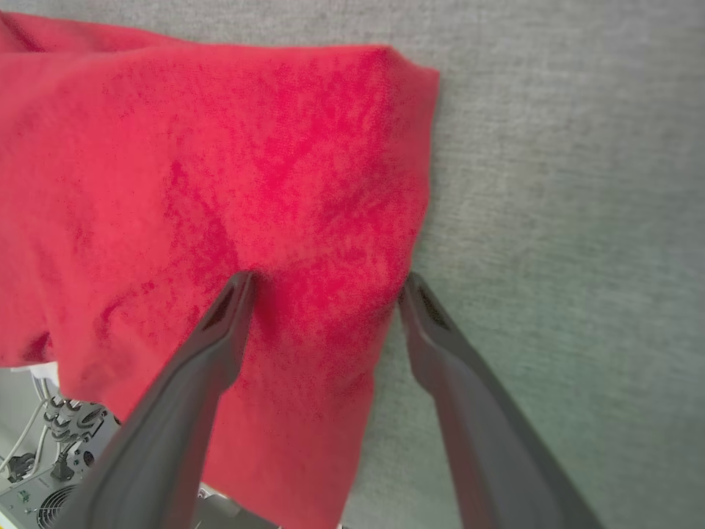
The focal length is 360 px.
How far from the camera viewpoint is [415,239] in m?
0.109

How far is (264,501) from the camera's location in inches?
5.08

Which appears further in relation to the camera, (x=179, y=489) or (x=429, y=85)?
(x=429, y=85)

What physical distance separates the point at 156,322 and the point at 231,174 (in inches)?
2.32

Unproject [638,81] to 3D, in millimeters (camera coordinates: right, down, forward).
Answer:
(68, -43, 88)

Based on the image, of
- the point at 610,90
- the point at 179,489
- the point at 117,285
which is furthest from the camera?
the point at 117,285

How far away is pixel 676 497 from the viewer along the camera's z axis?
100 mm

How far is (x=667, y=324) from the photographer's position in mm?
94

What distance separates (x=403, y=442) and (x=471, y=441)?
0.064 m

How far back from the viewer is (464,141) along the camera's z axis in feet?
0.330

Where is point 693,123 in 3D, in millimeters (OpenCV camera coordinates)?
(79, -33, 86)

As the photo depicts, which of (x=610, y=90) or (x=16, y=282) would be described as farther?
(x=16, y=282)

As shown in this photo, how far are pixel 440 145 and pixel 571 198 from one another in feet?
0.119

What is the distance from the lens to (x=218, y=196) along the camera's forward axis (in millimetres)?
111

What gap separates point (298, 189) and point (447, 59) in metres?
0.054

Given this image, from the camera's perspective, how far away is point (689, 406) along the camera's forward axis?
0.096m

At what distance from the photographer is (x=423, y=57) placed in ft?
0.330
